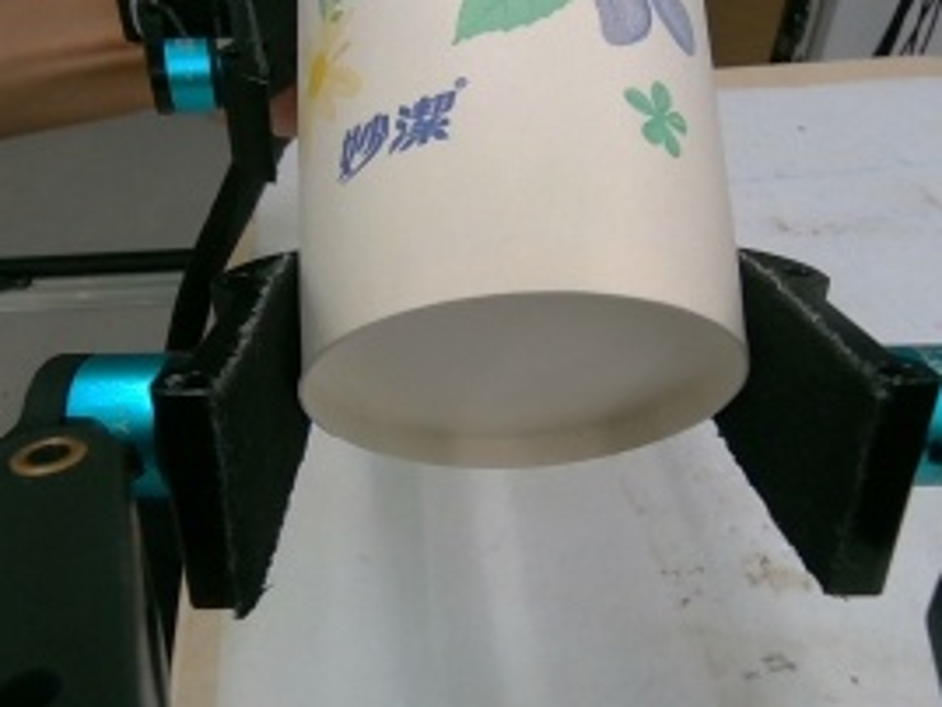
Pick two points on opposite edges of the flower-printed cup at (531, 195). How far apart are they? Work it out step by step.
Real span: about 5.1 cm
Endpoints: (303, 199), (726, 192)
Apparent span = sqrt((726 - 303)^2 + (199 - 192)^2) = 423 px
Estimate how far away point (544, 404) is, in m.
0.098
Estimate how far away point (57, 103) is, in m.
0.346
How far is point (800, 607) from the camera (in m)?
0.235
